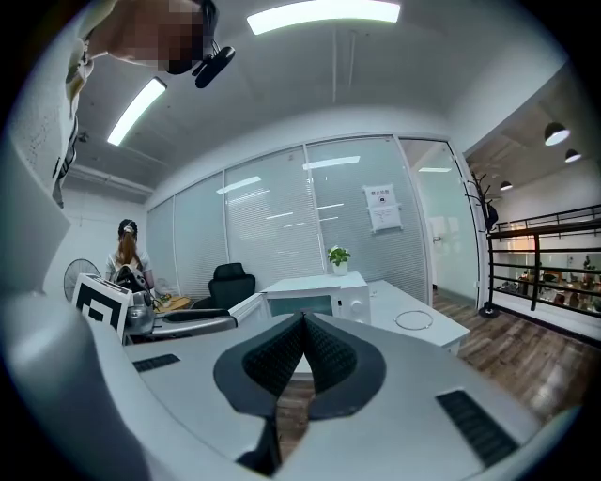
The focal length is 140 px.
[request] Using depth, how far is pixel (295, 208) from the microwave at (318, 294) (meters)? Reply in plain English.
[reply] I'd say 1.17 m.
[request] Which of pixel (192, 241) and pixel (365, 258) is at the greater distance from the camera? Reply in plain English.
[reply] Pixel (192, 241) is more distant.
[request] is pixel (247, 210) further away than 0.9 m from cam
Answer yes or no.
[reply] yes
